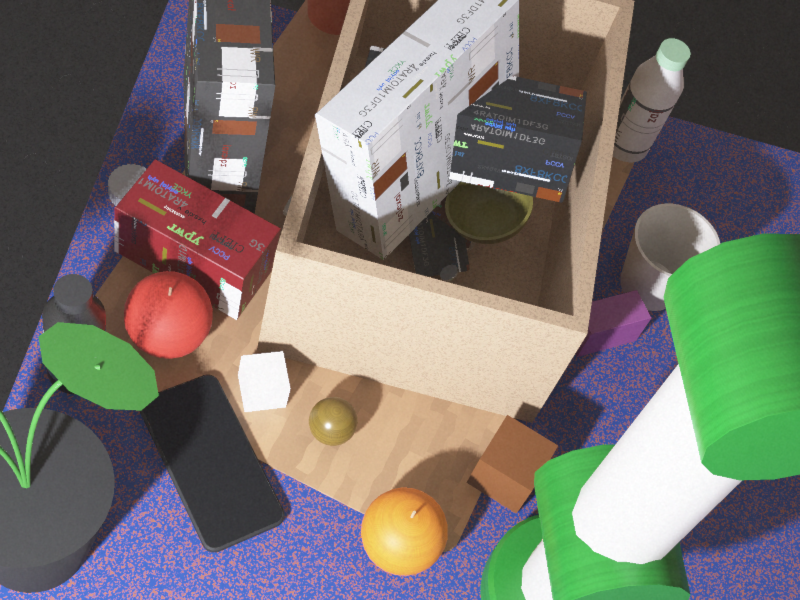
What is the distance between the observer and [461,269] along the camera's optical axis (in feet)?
4.183

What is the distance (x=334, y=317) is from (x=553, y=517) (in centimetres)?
26.4

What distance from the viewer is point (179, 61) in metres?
1.385

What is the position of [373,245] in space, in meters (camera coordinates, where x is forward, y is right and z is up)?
(1.205, -0.023, 0.048)

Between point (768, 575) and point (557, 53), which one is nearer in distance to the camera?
point (768, 575)

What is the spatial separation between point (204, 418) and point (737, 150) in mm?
657

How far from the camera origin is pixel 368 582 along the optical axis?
3.750ft

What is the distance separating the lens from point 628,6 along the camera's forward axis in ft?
4.258

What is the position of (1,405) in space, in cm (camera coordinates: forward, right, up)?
(183.0, -53.6, -14.2)

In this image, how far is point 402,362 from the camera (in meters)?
1.199

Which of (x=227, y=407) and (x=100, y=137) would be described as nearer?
(x=227, y=407)

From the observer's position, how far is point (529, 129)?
3.873 ft

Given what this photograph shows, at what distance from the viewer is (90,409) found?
117.6cm

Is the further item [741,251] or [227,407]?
[227,407]

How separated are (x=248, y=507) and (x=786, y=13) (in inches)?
68.05

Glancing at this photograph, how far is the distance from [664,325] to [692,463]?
1.649 ft

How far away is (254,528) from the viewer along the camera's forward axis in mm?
1138
